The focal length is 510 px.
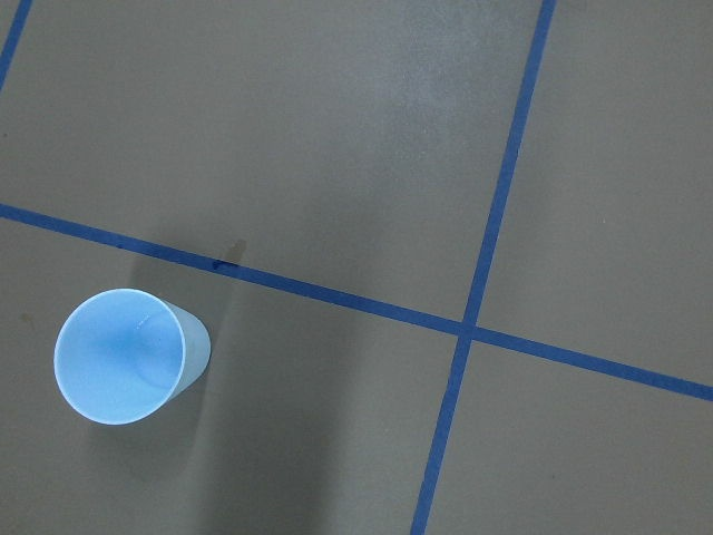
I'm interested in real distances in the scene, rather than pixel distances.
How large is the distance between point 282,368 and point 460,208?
175 mm

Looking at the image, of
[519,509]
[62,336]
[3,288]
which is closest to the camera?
[62,336]

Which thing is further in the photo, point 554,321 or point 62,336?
point 554,321

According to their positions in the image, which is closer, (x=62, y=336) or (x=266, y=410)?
(x=62, y=336)

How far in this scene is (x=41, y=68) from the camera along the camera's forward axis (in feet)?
1.31

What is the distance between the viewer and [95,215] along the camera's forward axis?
0.39m

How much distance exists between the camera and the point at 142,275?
38.2cm

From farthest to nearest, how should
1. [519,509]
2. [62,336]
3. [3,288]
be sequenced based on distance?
[3,288], [519,509], [62,336]

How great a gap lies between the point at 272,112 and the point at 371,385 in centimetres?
21.6

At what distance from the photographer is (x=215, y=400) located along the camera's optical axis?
37.2 centimetres

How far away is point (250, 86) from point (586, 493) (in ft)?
1.26

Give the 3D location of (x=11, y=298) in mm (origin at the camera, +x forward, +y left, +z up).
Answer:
(383, 258, -24)

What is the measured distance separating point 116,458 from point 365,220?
0.819ft

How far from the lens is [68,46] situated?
399 mm

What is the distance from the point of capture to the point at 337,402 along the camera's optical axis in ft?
1.21

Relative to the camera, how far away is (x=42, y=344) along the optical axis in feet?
1.24

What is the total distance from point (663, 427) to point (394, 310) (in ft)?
0.68

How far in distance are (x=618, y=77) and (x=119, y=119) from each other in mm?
378

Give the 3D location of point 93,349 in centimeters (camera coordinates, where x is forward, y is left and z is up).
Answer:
(32.7, 16.8, -5.3)

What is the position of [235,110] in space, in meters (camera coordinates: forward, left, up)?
(0.390, 0.092, 0.117)

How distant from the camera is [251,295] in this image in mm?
378

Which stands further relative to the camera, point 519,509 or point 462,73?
point 462,73

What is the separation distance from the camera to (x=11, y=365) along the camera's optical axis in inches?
14.90
